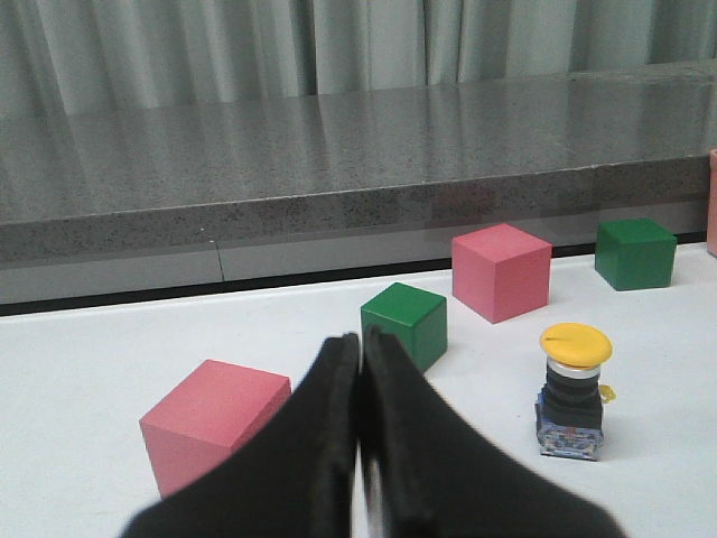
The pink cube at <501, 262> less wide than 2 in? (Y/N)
N

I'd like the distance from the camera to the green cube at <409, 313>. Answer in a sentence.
The depth is 15.9 in.

